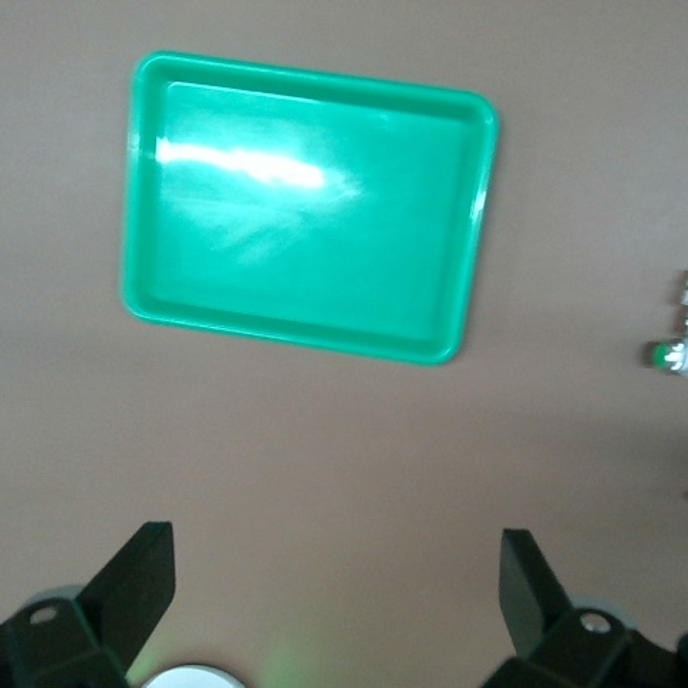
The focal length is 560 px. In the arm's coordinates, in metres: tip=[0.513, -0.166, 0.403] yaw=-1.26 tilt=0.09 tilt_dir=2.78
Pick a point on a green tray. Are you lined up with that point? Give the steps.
Green tray: pixel (303, 207)
Going straight down, the gripper lands at: (383, 351)
Gap right in the picture ≈ -0.076 m
Gap up in the picture ≈ 0.142 m
Picture right, in the arm's axes = (cos(yaw), sin(yaw)) = (cos(-1.26), sin(-1.26)) = (0.306, -0.952)
Picture up, in the arm's axes = (-sin(yaw), cos(yaw)) = (0.952, 0.306)
Move = gap right × picture right + gap up × picture up = -0.076 × (0.306, -0.952) + 0.142 × (0.952, 0.306) = (0.112, 0.116) m
Goal = tip + move = (0.513, -0.166) + (0.112, 0.116) = (0.625, -0.050) m
Length of the move = √(0.112² + 0.116²) = 0.161 m
Lined up (within 0.02 m)? 0.161 ≥ 0.02, so no
